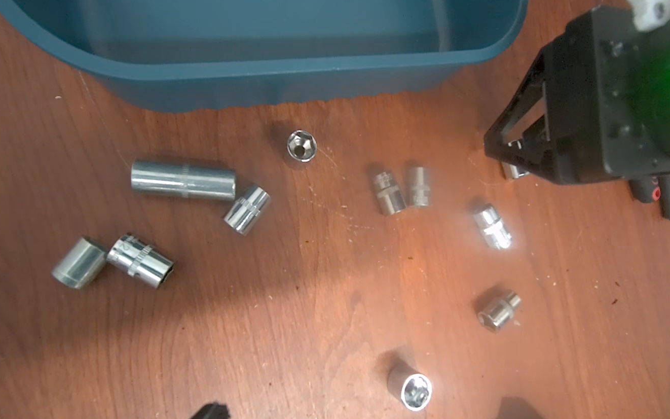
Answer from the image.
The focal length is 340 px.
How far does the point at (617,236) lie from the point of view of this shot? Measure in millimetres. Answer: Approximately 272 millimetres.
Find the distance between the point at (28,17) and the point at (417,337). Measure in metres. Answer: roughly 0.231 metres
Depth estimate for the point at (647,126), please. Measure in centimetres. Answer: 13.4 centimetres, roughly.
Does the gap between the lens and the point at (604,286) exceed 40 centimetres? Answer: No
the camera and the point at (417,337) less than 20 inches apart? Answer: Yes
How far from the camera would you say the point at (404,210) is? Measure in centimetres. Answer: About 22.7 centimetres.
